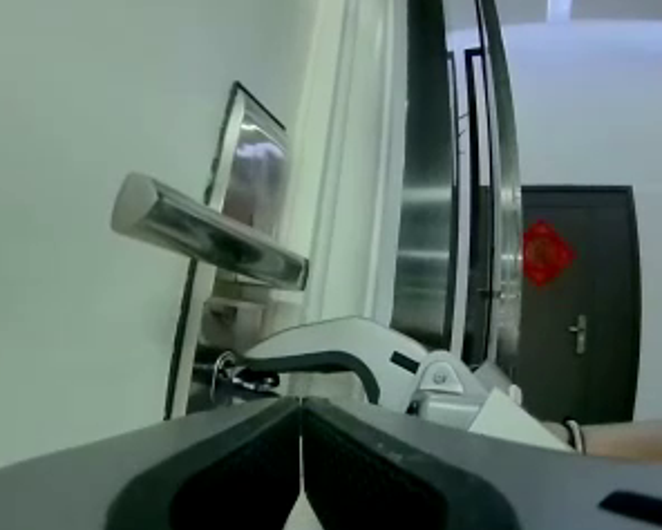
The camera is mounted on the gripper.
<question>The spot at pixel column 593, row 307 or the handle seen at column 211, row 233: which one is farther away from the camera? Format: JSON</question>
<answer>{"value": "spot at pixel column 593, row 307"}</answer>
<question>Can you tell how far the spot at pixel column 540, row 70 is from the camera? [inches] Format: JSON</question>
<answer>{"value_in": 90.2}</answer>
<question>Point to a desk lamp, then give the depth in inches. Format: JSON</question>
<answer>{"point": null, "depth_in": null}</answer>
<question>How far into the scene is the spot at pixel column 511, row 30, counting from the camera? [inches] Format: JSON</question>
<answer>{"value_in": 95.4}</answer>
